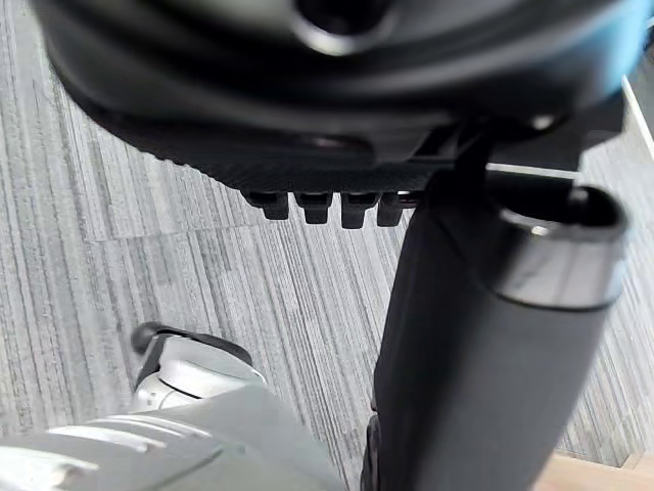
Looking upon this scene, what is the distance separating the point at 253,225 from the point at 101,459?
1.778ft

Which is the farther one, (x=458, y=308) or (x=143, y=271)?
(x=143, y=271)

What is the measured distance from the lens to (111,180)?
0.546 metres

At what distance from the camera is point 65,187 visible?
0.512 meters

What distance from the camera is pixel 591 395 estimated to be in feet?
3.648

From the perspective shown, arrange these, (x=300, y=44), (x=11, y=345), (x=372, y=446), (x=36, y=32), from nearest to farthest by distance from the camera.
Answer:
(x=300, y=44) → (x=372, y=446) → (x=11, y=345) → (x=36, y=32)

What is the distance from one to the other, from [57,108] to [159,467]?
66.4cm

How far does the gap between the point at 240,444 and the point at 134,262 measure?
1.523ft

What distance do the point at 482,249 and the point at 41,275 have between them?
25.82 inches

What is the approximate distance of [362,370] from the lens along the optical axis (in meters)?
0.721

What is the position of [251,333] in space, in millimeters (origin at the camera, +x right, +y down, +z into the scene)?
(-179, 147, 613)

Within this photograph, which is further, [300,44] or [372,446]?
[372,446]

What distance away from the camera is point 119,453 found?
0.512 feet

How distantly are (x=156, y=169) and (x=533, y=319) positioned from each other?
0.685 meters

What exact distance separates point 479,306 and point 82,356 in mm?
632

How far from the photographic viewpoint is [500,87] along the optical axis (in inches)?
1.56

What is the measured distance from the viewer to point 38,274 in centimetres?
47.5

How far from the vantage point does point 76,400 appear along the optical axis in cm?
47.0

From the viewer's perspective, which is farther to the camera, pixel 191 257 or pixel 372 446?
pixel 191 257

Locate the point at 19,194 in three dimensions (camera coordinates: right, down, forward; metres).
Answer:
(-0.513, -0.106, 0.481)

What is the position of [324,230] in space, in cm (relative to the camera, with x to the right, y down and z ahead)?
(-4.0, -7.4, 74.3)

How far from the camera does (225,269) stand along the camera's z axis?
61.1 centimetres

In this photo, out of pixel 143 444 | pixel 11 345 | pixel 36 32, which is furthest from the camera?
pixel 36 32
